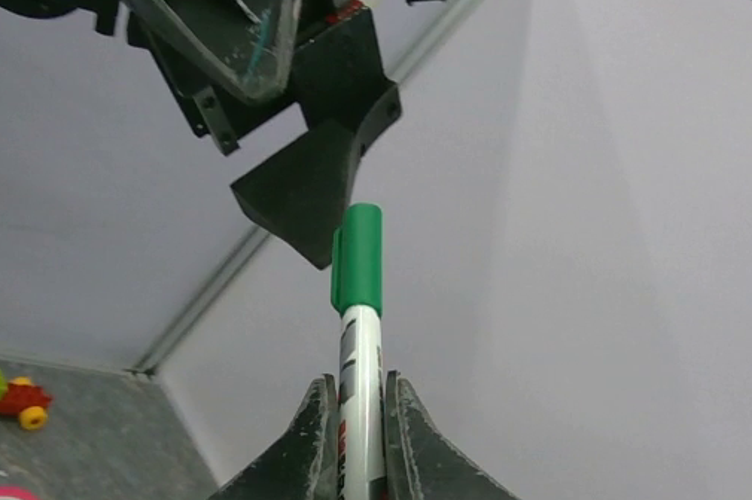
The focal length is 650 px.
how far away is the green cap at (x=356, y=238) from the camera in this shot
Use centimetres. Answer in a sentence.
Along the camera's viewing axis, the green cap at (x=356, y=238) is 17.5cm out.

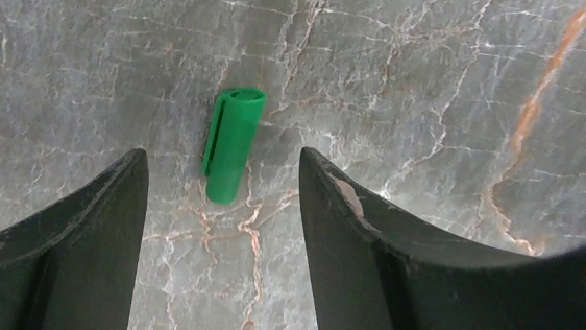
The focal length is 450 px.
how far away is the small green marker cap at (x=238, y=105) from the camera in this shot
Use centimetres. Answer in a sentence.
Along the camera's viewing axis, the small green marker cap at (x=238, y=105) is 13.9cm out.

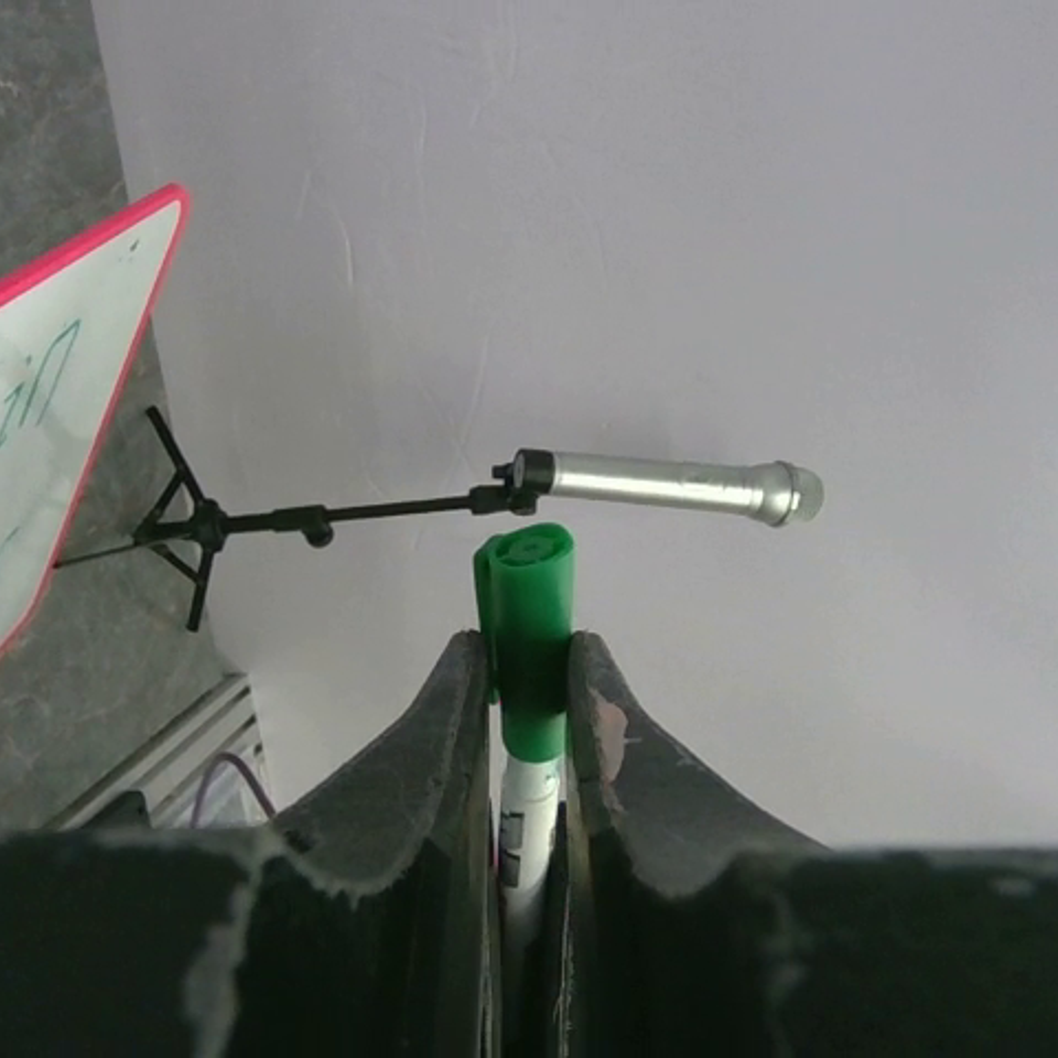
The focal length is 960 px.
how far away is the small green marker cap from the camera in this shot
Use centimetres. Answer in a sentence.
Along the camera's viewing axis, the small green marker cap is 13.4cm out.

